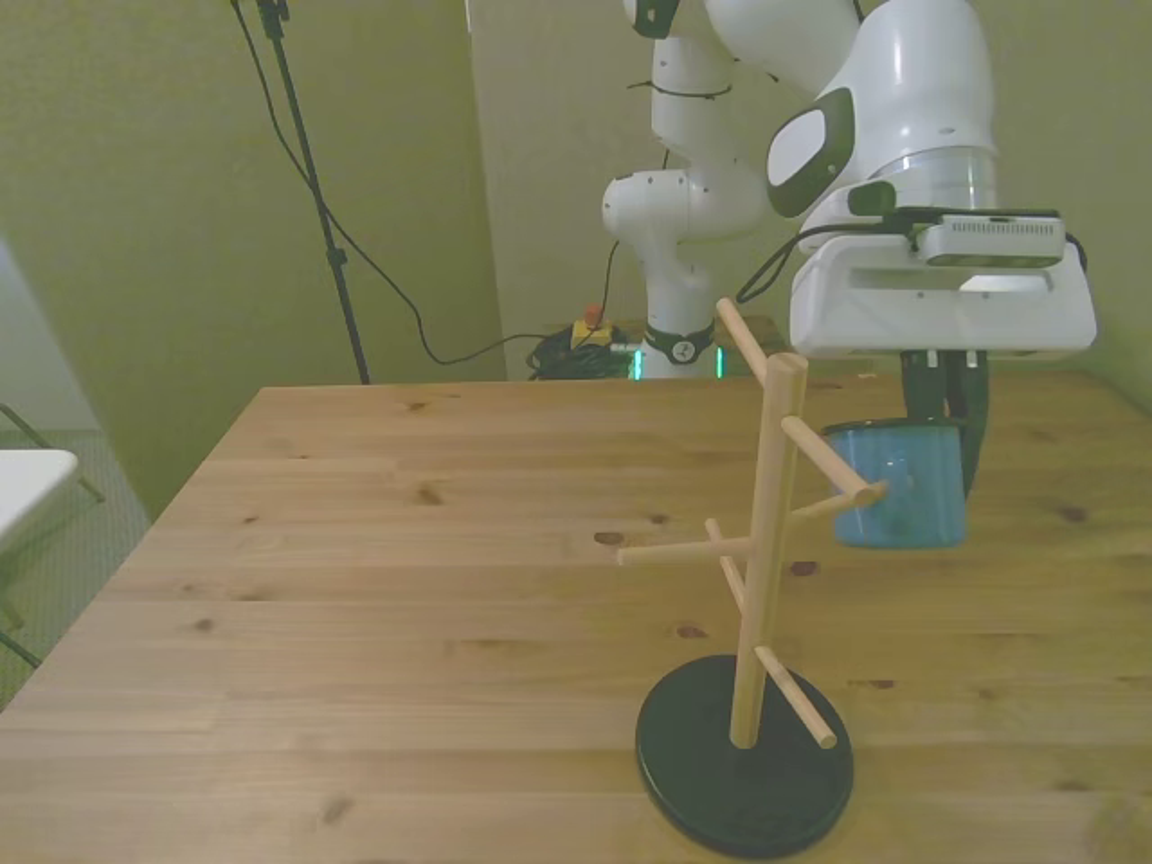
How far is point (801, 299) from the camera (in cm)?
47.0
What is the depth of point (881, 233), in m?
0.461
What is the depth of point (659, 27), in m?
0.818
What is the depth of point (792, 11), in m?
0.644
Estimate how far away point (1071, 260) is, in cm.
47.4
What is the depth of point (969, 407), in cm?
46.2
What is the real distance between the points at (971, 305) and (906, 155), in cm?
10.7
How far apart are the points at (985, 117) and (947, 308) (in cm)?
13.1
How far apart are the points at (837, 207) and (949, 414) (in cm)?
15.2
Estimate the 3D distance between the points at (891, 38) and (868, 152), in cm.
7.4
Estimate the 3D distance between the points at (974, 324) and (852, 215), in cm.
10.8
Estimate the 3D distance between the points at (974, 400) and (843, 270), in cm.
12.0
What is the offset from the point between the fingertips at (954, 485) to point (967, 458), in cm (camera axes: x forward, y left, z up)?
-0.8, -0.4, 1.8
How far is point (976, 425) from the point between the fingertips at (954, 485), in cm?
4.1
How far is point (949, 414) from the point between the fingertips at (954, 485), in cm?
4.6
